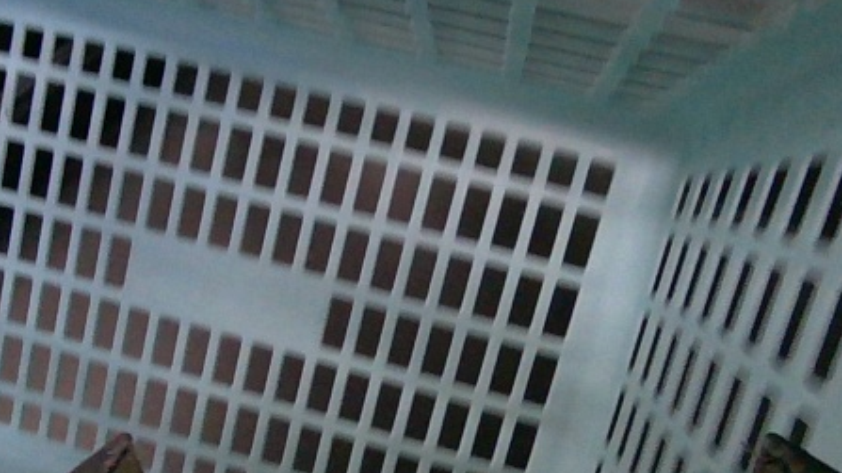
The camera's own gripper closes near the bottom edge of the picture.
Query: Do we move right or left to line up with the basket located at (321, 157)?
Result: Left
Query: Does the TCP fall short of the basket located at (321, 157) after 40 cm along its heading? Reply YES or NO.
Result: NO
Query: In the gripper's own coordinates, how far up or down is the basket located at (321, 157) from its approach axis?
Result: 3.8 cm down
